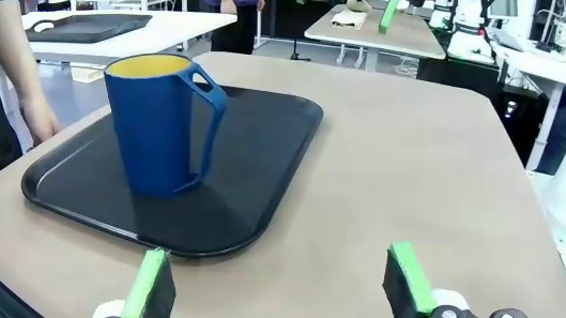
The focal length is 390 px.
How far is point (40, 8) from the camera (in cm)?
365.0
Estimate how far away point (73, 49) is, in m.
0.901
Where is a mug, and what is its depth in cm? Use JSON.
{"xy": [157, 122], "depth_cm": 31.3}
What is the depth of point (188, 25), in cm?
114.1
